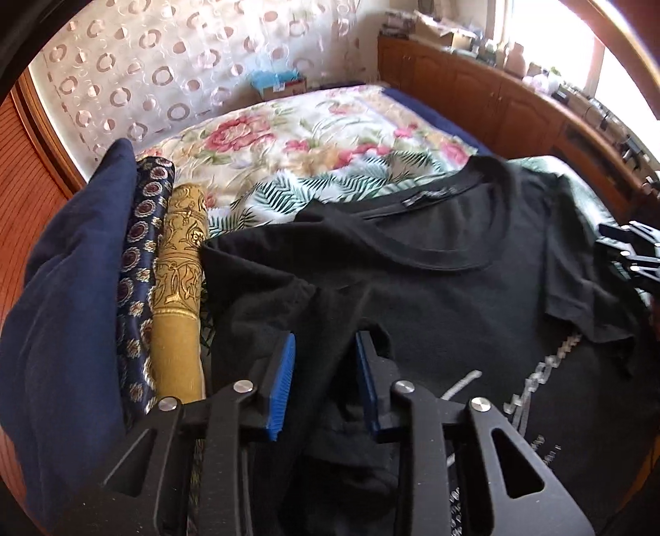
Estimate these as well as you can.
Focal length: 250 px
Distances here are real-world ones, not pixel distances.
The estimated distance from the point at (473, 455) to the point at (139, 144) is 80.3 inches.
The point at (473, 455) is at a depth of 1.9 inches.
Of the point at (139, 144) and the point at (364, 363), the lower depth value goes to the point at (364, 363).
Measured from the camera, the closer of the point at (311, 67) and the point at (475, 330) is the point at (475, 330).
